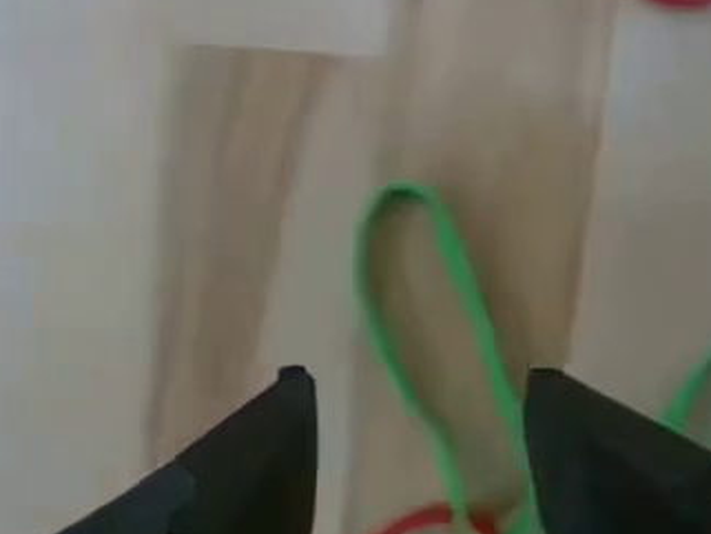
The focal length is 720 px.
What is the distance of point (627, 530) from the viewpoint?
0.07m

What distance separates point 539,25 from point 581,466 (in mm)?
89

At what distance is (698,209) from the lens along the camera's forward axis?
140 mm

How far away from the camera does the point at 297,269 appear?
0.15 m

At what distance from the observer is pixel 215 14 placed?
0.468 ft

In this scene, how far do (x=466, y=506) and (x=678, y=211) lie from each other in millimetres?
75

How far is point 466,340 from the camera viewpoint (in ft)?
0.49

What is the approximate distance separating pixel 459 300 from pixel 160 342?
0.06 m

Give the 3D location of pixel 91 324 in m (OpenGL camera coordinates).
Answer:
(-0.057, -0.012, -0.154)

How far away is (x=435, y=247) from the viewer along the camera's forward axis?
14.6cm

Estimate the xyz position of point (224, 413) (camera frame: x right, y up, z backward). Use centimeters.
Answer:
(-2.8, -3.2, -15.5)

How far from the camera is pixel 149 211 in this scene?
150 millimetres

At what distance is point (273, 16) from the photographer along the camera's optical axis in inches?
5.59

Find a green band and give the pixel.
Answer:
(424, 346)

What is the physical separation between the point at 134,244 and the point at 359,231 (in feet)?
0.16
